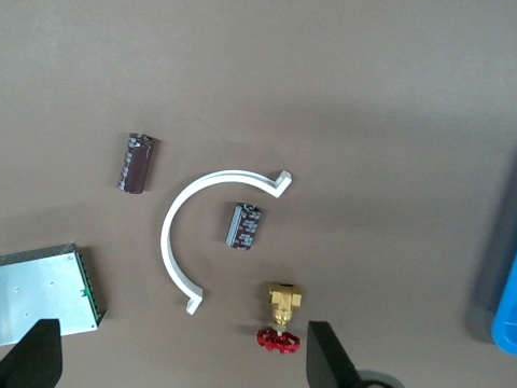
| end-effector offset to the white curved bracket | 0.065 m right, 0.041 m up and 0.292 m forward. |
| end-effector offset to the dark brown electrolytic capacitor at (x=140, y=143) | 0.063 m left, 0.082 m up and 0.284 m forward. |
